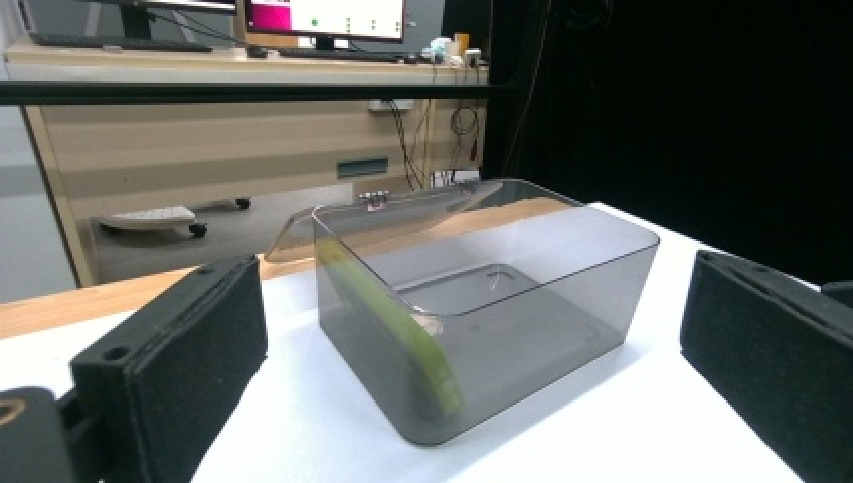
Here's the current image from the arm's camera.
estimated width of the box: 247 millimetres
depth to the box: 459 millimetres
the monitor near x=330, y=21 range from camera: 1680 millimetres
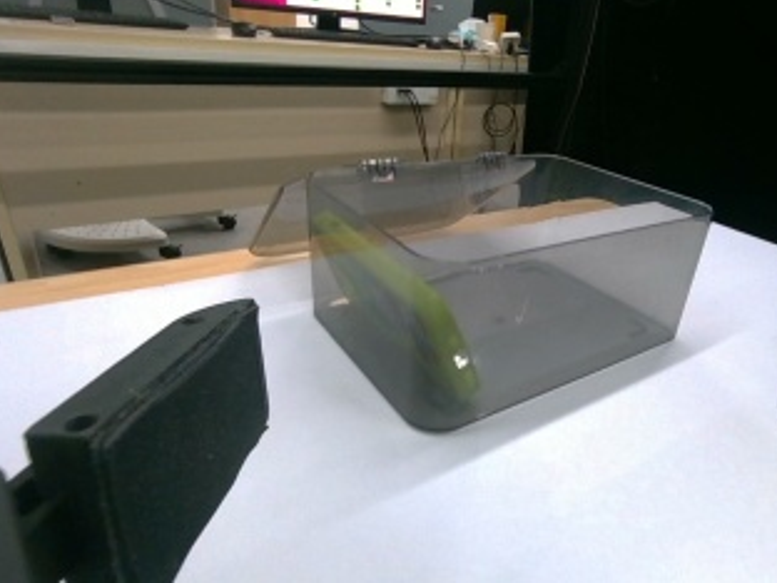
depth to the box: 256 millimetres
